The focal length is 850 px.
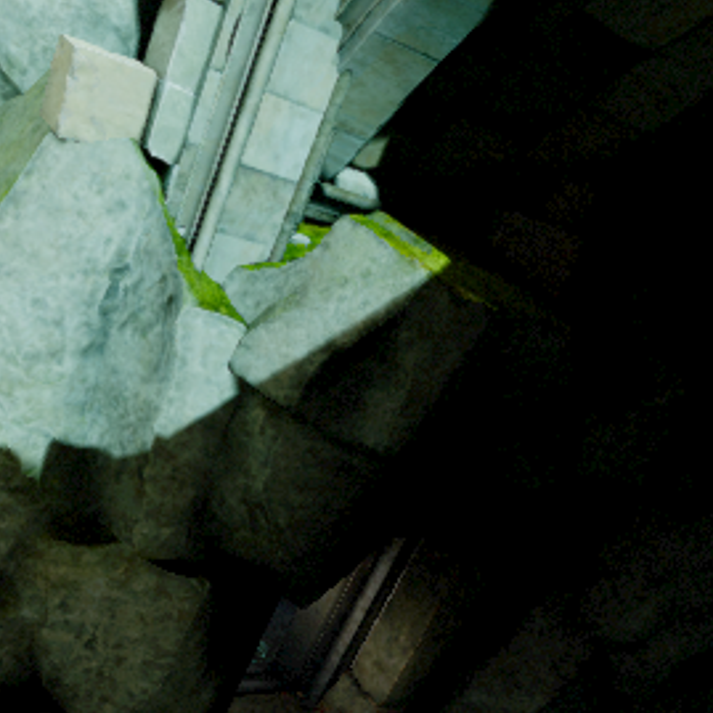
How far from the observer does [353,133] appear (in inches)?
222

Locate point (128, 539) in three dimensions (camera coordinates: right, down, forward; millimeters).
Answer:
(-1522, 1215, 5346)

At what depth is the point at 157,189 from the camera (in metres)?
5.10

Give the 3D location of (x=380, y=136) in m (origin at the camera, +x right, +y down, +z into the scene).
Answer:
(0.10, -1.38, 5.95)

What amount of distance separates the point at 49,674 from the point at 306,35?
14.3ft

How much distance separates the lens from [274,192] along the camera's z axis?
17.4ft

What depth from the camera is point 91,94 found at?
4.74m

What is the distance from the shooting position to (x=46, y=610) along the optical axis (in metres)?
5.26

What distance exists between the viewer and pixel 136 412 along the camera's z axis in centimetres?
525

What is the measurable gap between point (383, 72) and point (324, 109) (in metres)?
0.38

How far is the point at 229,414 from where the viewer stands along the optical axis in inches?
209

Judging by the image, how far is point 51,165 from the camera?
479 centimetres

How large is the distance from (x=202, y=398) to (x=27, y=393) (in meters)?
1.08

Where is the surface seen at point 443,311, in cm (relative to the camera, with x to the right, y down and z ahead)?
(44, -21, 487)

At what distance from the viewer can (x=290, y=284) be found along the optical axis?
5.15 metres

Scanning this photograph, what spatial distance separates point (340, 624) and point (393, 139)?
20.8 feet

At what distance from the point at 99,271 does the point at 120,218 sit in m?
0.33

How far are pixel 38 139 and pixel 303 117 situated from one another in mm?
1508
